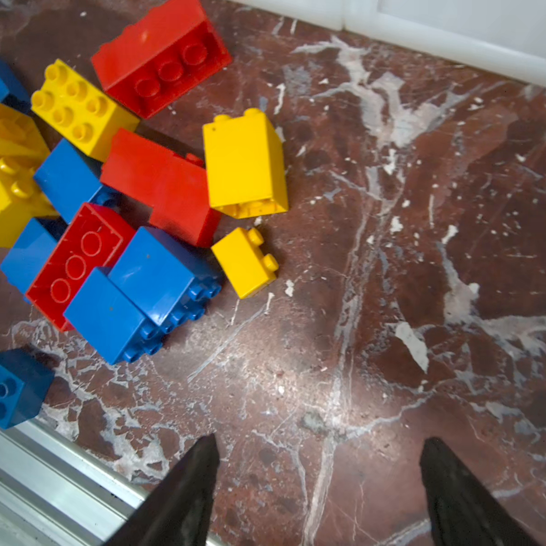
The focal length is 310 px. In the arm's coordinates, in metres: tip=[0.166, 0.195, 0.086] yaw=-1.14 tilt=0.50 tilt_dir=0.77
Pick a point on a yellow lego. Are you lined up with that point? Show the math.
Yellow lego: at (242, 143)
Spot straight below the gripper: (338, 371)
Error right in the picture ≈ -0.042 m
Error up in the picture ≈ 0.110 m
Picture right, in the arm's axes = (cos(yaw), sin(yaw)) = (cos(-1.14), sin(-1.14)) = (0.418, -0.909)
Picture up, in the arm's axes = (-sin(yaw), cos(yaw)) = (0.909, 0.418)
Move = error right × picture right + error up × picture up = -0.042 × (0.418, -0.909) + 0.110 × (0.909, 0.418) = (0.082, 0.084) m
New position = tip + move = (0.166, 0.195) + (0.082, 0.084) = (0.248, 0.279) m
Length of the move = √(0.082² + 0.084²) = 0.117 m
Lined up (within 0.02 m)? 0.117 ≥ 0.02, so no
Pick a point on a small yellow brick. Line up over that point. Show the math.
Small yellow brick: at (249, 270)
Spot straight below the gripper: (338, 371)
Error right in the picture ≈ -0.046 m
Error up in the picture ≈ 0.054 m
Picture right, in the arm's axes = (cos(yaw), sin(yaw)) = (cos(-1.14), sin(-1.14)) = (0.418, -0.909)
Picture up, in the arm's axes = (-sin(yaw), cos(yaw)) = (0.909, 0.418)
Move = error right × picture right + error up × picture up = -0.046 × (0.418, -0.909) + 0.054 × (0.909, 0.418) = (0.030, 0.064) m
New position = tip + move = (0.166, 0.195) + (0.030, 0.064) = (0.196, 0.259) m
Length of the move = √(0.030² + 0.064²) = 0.071 m
Lined up to begin with (within 0.02 m)? 0.071 ≥ 0.02, so no
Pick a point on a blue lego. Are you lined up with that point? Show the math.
Blue lego: at (12, 380)
Spot straight below the gripper: (338, 371)
Error right in the picture ≈ -0.195 m
Error up in the picture ≈ -0.007 m
Picture right, in the arm's axes = (cos(yaw), sin(yaw)) = (cos(-1.14), sin(-1.14)) = (0.418, -0.909)
Picture up, in the arm's axes = (-sin(yaw), cos(yaw)) = (0.909, 0.418)
Move = error right × picture right + error up × picture up = -0.195 × (0.418, -0.909) + (-0.007) × (0.909, 0.418) = (-0.088, 0.174) m
New position = tip + move = (0.166, 0.195) + (-0.088, 0.174) = (0.078, 0.369) m
Length of the move = √((-0.088)² + 0.174²) = 0.195 m
Lined up (within 0.02 m)? 0.195 ≥ 0.02, so no
